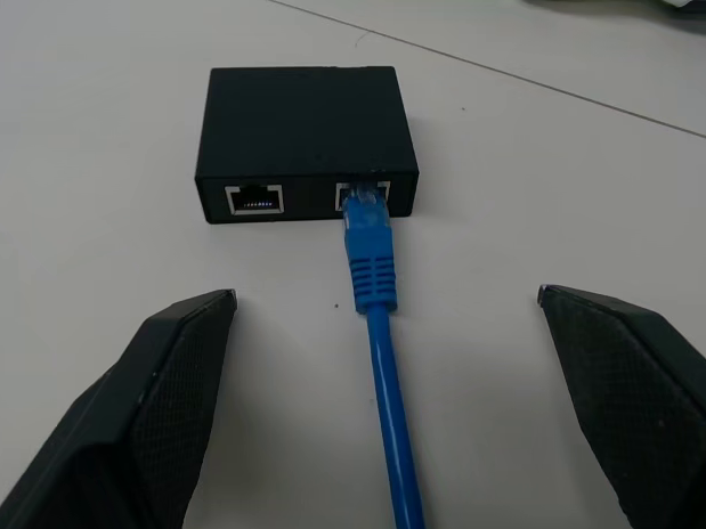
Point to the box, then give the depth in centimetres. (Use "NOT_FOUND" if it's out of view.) x=305, y=136, 11.5 cm
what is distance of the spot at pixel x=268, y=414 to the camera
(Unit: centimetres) It's roughly 9.1 cm from the lens.
